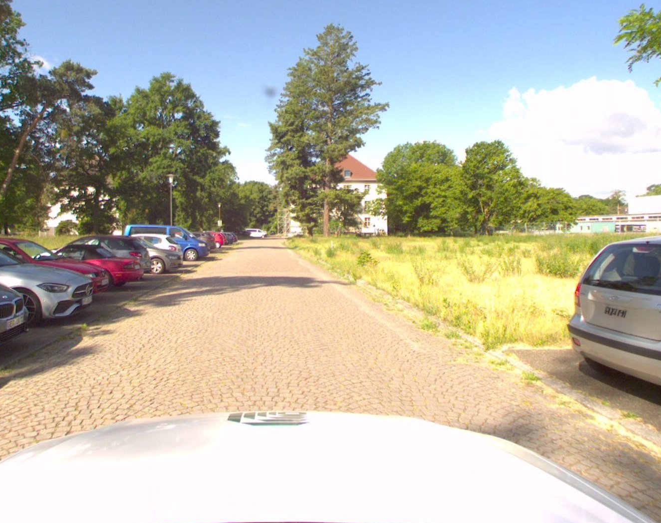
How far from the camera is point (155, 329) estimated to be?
7244 millimetres

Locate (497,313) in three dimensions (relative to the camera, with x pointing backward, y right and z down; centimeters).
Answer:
(-776, 240, 75)

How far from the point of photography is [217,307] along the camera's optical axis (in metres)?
9.29

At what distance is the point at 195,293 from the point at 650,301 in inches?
371

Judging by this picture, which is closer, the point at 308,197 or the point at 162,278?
the point at 162,278

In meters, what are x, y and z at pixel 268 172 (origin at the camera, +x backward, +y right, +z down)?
(-71.20, -9.81, -13.16)

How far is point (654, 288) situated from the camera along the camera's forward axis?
14.6 ft

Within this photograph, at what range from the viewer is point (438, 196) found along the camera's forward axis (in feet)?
228

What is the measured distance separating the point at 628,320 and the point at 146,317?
6.84m

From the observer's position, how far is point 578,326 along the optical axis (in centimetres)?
527

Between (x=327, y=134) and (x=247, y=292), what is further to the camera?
(x=327, y=134)

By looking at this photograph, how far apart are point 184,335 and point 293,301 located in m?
3.69

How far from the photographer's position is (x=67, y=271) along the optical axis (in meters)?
8.26

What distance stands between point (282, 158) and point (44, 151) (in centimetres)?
3001

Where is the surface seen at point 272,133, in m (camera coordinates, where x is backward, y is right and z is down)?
(-71.72, -9.29, -19.14)

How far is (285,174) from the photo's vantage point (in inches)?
2611

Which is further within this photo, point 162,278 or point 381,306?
point 162,278

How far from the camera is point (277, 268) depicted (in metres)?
19.4

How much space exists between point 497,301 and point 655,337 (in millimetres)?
4465

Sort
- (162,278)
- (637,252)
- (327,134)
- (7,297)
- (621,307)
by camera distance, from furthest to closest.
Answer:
1. (327,134)
2. (162,278)
3. (7,297)
4. (637,252)
5. (621,307)

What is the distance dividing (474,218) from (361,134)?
59.9ft

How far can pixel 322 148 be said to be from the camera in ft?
206

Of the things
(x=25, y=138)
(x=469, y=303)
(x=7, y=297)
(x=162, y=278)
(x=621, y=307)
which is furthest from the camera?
(x=25, y=138)
